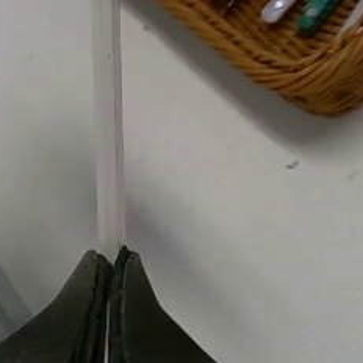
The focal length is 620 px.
Along the camera's viewing axis, pixel (33, 63) is 51.3 centimeters out.
Along the camera's viewing axis, pixel (53, 36) is 51.0 centimeters out.
Along the camera's viewing axis, pixel (215, 154) is 38.4 centimeters out.
